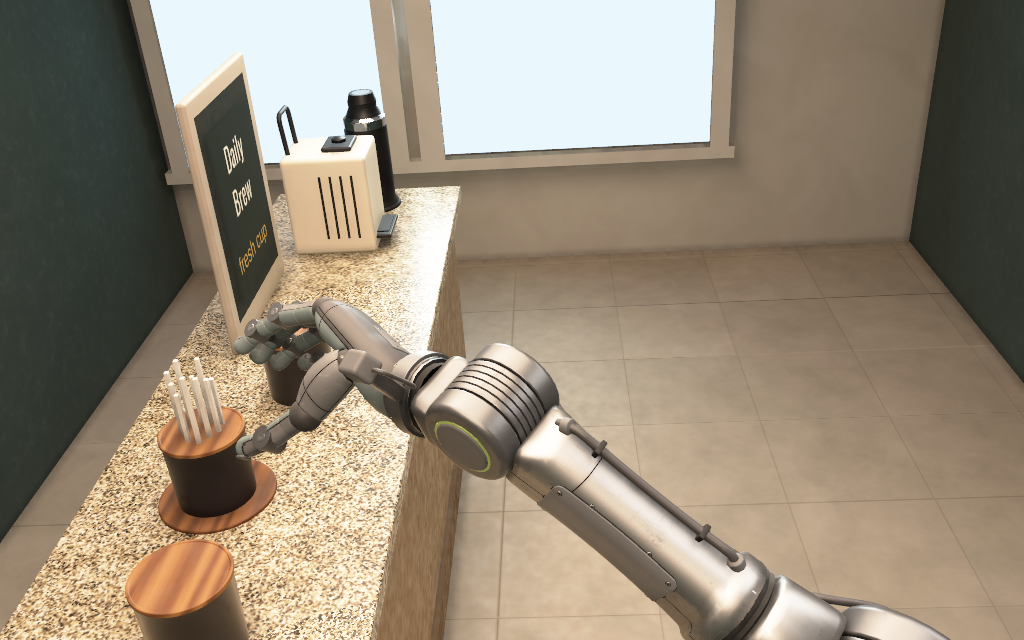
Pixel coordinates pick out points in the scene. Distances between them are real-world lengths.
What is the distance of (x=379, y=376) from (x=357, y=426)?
1.737m

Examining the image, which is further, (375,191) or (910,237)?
(910,237)

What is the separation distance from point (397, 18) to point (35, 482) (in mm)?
2622

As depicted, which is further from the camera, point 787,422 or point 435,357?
point 787,422

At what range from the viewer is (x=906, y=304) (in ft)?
14.931

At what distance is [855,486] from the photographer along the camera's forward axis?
342.9cm

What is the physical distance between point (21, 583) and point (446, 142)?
2721 millimetres

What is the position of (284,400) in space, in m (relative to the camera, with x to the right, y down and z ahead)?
(-0.580, 0.205, 2.456)

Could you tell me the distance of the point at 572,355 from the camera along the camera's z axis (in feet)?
14.205

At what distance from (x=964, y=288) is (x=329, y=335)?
4325 millimetres

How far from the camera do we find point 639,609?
2983 mm

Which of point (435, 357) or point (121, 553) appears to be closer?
point (435, 357)

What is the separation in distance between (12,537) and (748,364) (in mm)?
2968

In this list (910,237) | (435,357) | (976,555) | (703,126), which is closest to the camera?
(435,357)

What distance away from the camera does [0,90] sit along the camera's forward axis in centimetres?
355.6

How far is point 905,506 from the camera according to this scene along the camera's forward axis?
10.896ft

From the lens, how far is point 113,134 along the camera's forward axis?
4.452m

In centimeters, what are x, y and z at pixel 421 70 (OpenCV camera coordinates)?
(-43.4, -119.8, 462.5)

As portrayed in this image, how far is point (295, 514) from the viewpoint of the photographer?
6.850 feet

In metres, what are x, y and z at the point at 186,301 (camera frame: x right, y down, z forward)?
(-1.702, -0.097, 5.040)

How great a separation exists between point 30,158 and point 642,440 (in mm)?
2616

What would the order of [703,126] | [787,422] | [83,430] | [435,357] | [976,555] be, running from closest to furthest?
[435,357]
[976,555]
[787,422]
[83,430]
[703,126]

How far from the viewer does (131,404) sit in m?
4.195
